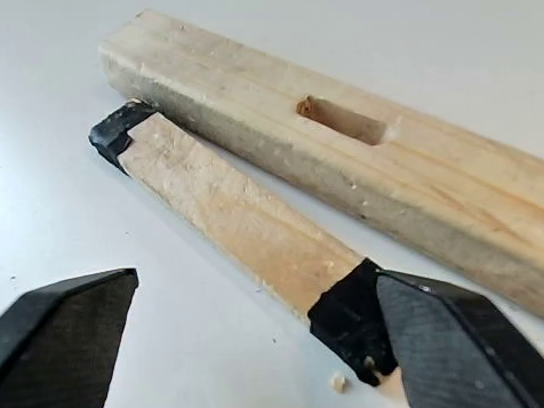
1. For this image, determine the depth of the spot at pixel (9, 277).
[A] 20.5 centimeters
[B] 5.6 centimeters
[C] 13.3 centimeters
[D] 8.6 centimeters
C
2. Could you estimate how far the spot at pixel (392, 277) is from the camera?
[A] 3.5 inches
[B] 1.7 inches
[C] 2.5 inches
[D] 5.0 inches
A
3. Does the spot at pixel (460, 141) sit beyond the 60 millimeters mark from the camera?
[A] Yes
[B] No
A
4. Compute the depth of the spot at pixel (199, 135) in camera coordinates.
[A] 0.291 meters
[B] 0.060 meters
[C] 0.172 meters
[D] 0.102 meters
C
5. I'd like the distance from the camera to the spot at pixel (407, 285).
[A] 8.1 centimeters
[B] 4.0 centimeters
A
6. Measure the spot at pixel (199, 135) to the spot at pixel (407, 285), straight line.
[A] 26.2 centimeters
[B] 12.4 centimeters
B
